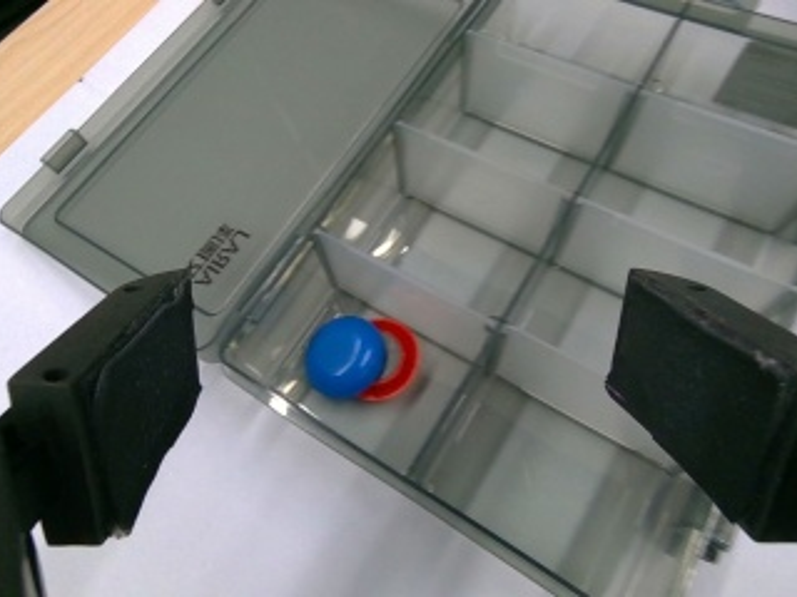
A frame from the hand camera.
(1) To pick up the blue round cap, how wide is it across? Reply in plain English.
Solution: The real width of the blue round cap is roughly 25 mm.
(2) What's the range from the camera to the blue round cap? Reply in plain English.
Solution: The distance from the camera to the blue round cap is 176 mm.
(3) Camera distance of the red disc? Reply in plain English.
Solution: The estimated depth of the red disc from the camera is 180 mm.
